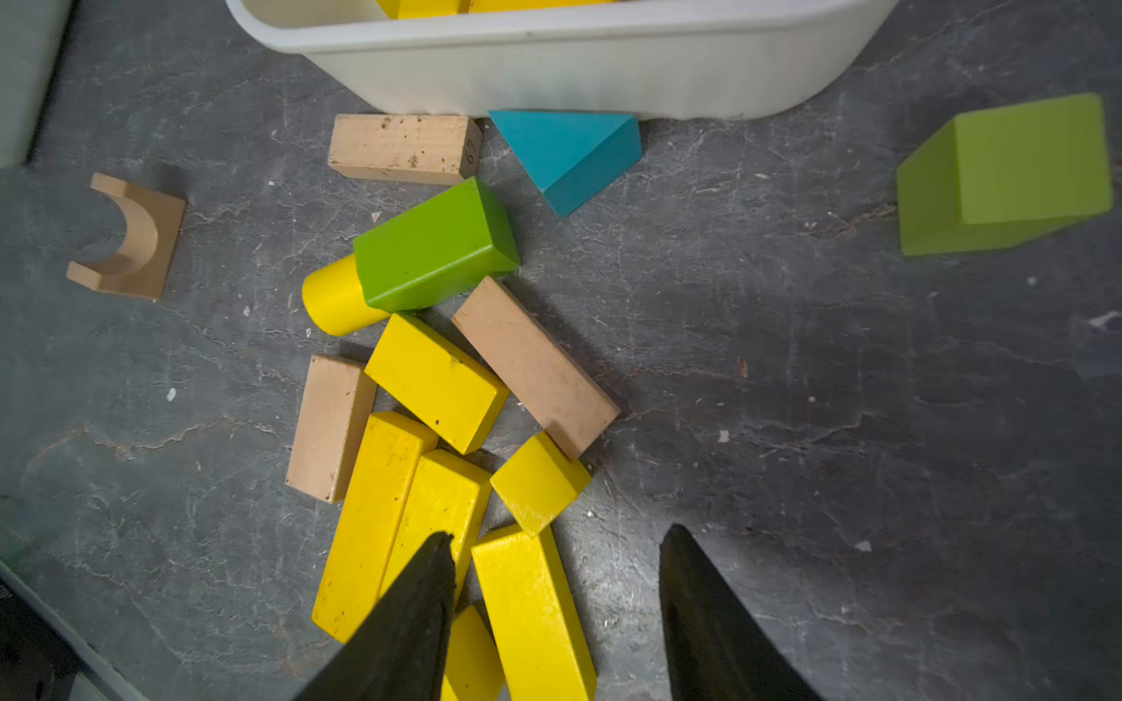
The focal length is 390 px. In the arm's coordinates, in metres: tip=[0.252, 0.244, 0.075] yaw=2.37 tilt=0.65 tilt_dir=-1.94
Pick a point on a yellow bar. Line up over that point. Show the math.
Yellow bar: pixel (533, 606)
Where the gripper would land: (601, 496)
Error right in the picture ≈ -0.024 m
Error up in the picture ≈ -0.037 m
Picture right, in the arm's axes = (cos(yaw), sin(yaw)) = (cos(2.37), sin(2.37)) = (-0.717, 0.697)
Picture up, in the arm's axes = (-sin(yaw), cos(yaw)) = (-0.697, -0.717)
Move = error right · picture right + error up · picture up = -0.024 · (-0.717, 0.697) + (-0.037) · (-0.697, -0.717) = (0.043, 0.010) m
New position = tip + move = (0.252, 0.244) + (0.043, 0.010) = (0.295, 0.254) m
Length of the move = √(0.043² + 0.010²) = 0.044 m
Lined up already (within 0.02 m)? 0.044 ≥ 0.02, so no
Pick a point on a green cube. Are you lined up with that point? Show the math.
Green cube: pixel (1008, 171)
Where the gripper would land: (601, 496)
Error right in the picture ≈ 0.117 m
Error up in the picture ≈ 0.094 m
Picture right, in the arm's axes = (cos(yaw), sin(yaw)) = (cos(2.37), sin(2.37)) = (-0.717, 0.697)
Picture up, in the arm's axes = (-sin(yaw), cos(yaw)) = (-0.697, -0.717)
Move = error right · picture right + error up · picture up = 0.117 · (-0.717, 0.697) + 0.094 · (-0.697, -0.717) = (-0.149, 0.014) m
New position = tip + move = (0.252, 0.244) + (-0.149, 0.014) = (0.103, 0.258) m
Length of the move = √((-0.149)² + 0.014²) = 0.150 m
Lined up (within 0.02 m)? 0.150 ≥ 0.02, so no
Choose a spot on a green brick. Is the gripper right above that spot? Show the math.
Green brick: pixel (437, 242)
Where the gripper would land: (601, 496)
Error right in the picture ≈ -0.057 m
Error up in the picture ≈ 0.092 m
Picture right, in the arm's axes = (cos(yaw), sin(yaw)) = (cos(2.37), sin(2.37)) = (-0.717, 0.697)
Picture up, in the arm's axes = (-sin(yaw), cos(yaw)) = (-0.697, -0.717)
Move = error right · picture right + error up · picture up = -0.057 · (-0.717, 0.697) + 0.092 · (-0.697, -0.717) = (-0.023, -0.106) m
New position = tip + move = (0.252, 0.244) + (-0.023, -0.106) = (0.229, 0.138) m
Length of the move = √((-0.023)² + (-0.106)²) = 0.108 m
Lined up (within 0.02 m)? 0.108 ≥ 0.02, so no
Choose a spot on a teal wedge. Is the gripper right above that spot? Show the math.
Teal wedge: pixel (567, 152)
Where the gripper would land: (601, 496)
Error right in the picture ≈ -0.005 m
Error up in the picture ≈ 0.117 m
Picture right, in the arm's axes = (cos(yaw), sin(yaw)) = (cos(2.37), sin(2.37)) = (-0.717, 0.697)
Picture up, in the arm's axes = (-sin(yaw), cos(yaw)) = (-0.697, -0.717)
Move = error right · picture right + error up · picture up = -0.005 · (-0.717, 0.697) + 0.117 · (-0.697, -0.717) = (-0.078, -0.087) m
New position = tip + move = (0.252, 0.244) + (-0.078, -0.087) = (0.174, 0.157) m
Length of the move = √((-0.078)² + (-0.087)²) = 0.117 m
Lined up (within 0.02 m)? 0.117 ≥ 0.02, so no
